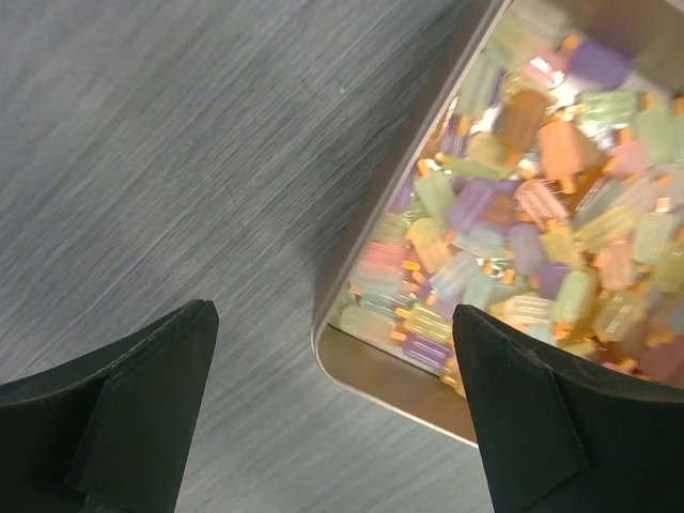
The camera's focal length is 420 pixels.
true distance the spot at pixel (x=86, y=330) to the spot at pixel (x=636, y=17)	0.293 m.
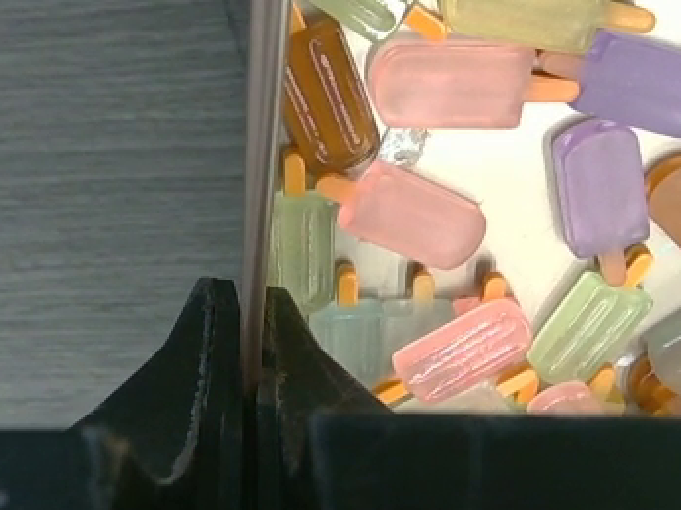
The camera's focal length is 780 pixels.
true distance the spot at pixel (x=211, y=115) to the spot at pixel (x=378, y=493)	0.141 m.
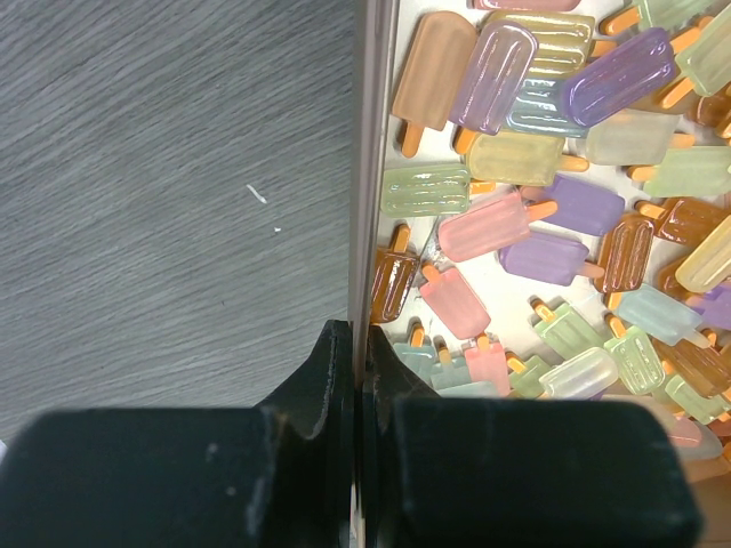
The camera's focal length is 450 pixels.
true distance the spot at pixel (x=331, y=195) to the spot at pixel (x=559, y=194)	0.090 m.
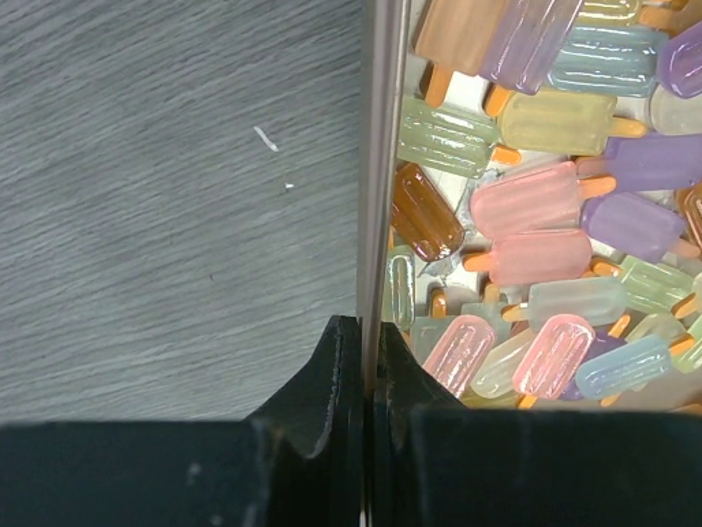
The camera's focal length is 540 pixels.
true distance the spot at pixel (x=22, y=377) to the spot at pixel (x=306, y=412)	0.219 m.
